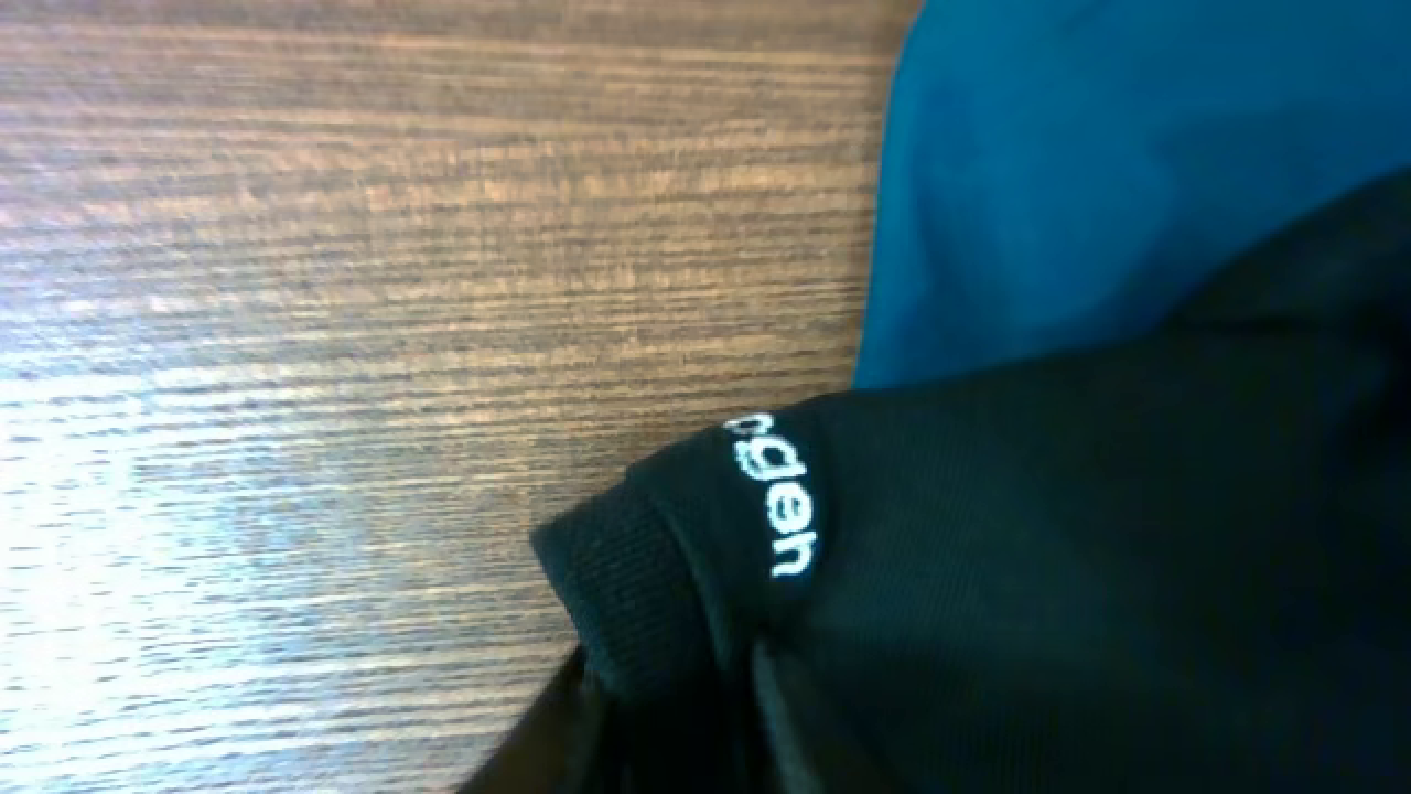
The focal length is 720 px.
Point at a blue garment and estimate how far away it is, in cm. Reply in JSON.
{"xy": [1103, 153], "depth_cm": 11.9}
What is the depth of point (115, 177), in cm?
10.9
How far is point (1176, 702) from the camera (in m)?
0.101
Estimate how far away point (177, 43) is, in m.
0.113
